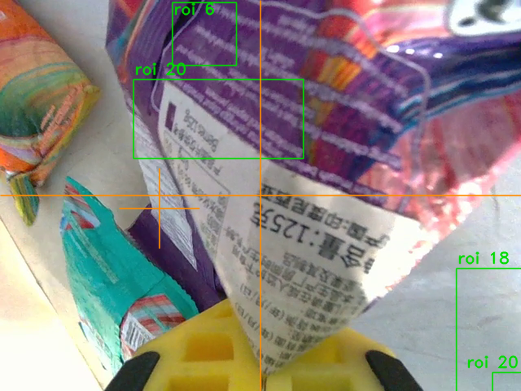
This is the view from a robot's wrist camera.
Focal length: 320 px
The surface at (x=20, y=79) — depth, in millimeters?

153 mm

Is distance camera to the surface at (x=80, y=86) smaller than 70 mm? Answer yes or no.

No

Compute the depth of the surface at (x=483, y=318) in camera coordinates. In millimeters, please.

143 mm

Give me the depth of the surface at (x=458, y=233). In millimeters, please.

135 mm

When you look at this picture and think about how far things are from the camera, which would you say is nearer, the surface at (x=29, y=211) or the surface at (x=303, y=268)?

The surface at (x=303, y=268)

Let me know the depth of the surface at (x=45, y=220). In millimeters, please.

242 mm

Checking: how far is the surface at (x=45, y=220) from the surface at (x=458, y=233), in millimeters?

268 mm

